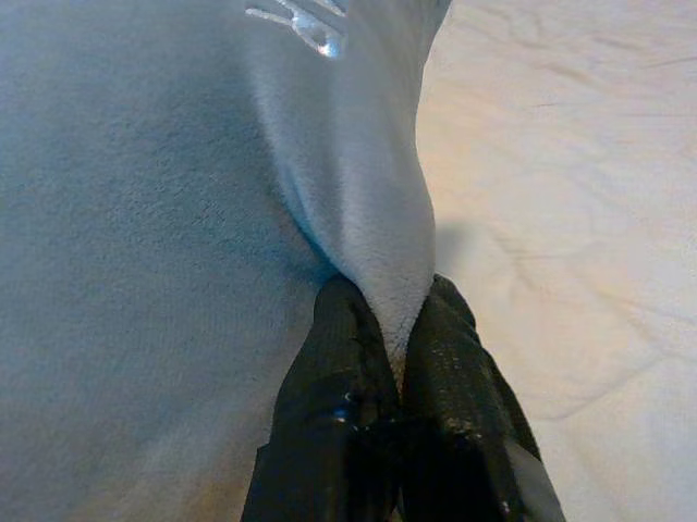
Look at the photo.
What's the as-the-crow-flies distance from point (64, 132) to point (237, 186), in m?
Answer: Best guess: 0.035 meters.
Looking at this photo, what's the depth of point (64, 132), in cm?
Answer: Around 8.7 centimeters.
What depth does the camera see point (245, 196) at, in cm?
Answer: 9.4 centimeters.
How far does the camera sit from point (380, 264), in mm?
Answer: Maybe 82 millimeters.
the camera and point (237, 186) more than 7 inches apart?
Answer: no
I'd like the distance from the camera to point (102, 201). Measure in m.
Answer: About 0.087 meters from the camera.
